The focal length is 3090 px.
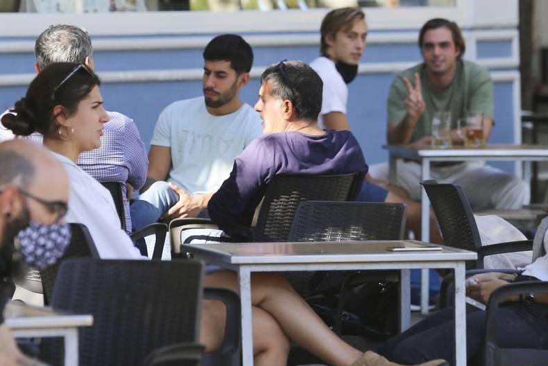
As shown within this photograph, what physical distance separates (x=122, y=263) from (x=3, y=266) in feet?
4.26

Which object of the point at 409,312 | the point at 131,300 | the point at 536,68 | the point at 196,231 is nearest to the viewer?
the point at 131,300

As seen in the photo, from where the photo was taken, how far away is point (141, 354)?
28.0ft

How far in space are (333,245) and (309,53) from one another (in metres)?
11.4

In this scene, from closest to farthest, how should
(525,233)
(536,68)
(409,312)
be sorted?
(409,312)
(525,233)
(536,68)

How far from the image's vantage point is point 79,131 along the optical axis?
403 inches

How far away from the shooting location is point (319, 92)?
12.2 meters

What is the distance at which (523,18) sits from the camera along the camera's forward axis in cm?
2691

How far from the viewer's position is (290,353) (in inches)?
413

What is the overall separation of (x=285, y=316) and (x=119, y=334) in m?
1.71

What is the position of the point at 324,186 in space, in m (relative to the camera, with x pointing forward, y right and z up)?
(12.12, 0.20, -0.01)

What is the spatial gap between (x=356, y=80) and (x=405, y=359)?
11.7 m

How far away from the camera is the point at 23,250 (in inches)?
294

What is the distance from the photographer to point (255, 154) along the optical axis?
11.9m

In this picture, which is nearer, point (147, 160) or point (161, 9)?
point (147, 160)

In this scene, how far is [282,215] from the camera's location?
11923mm

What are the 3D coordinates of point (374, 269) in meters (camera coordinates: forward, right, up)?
(9.90, 0.32, -0.28)

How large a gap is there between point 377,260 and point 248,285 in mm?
394

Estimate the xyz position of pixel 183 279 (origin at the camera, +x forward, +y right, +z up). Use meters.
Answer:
(8.35, -0.24, -0.26)

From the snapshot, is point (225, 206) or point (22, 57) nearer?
point (225, 206)

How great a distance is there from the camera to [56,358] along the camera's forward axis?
8471mm

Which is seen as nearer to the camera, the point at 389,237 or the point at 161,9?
the point at 389,237

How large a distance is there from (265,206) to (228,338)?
2398 mm
